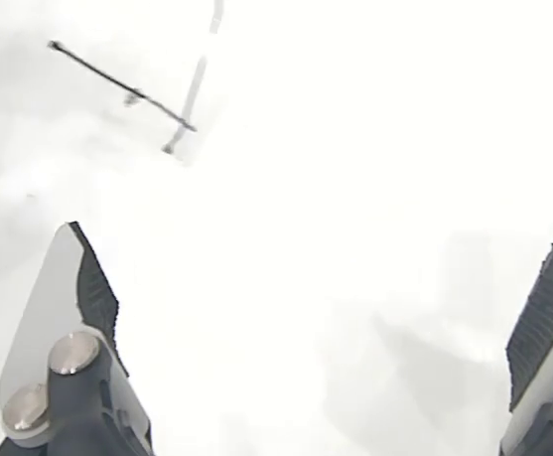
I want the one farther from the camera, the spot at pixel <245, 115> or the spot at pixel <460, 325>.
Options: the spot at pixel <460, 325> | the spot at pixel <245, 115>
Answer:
the spot at pixel <245, 115>
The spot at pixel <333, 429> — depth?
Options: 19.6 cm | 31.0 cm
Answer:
19.6 cm
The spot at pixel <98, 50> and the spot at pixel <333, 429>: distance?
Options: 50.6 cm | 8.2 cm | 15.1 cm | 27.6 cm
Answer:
27.6 cm
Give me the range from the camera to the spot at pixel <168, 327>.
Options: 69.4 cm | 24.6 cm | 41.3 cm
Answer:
24.6 cm
